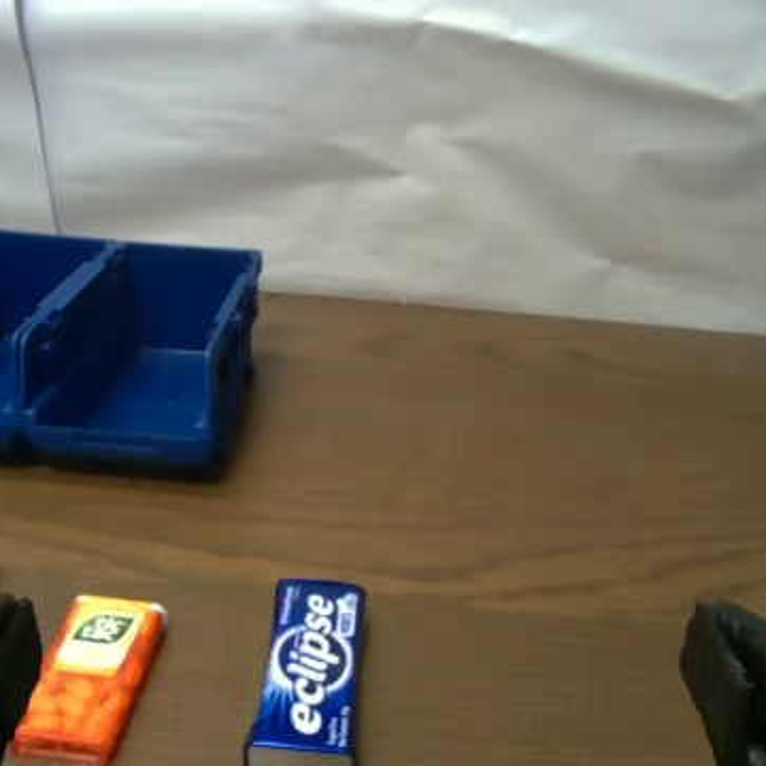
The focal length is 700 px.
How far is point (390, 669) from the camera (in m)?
0.290
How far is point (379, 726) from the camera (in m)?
0.268
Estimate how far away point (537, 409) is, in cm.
48.1
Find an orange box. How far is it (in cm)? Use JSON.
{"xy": [96, 669], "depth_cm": 25.9}
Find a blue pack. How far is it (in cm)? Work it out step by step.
Location: (303, 722)
Edges: (266, 671), (355, 678)
Apparent size = sqrt((355 - 266)^2 + (678 - 671)^2) = 89 px
True size ≈ 3.3 cm
Depth = focal length * true size / apparent size = 700 * 3.3 / 89 = 26.0 cm
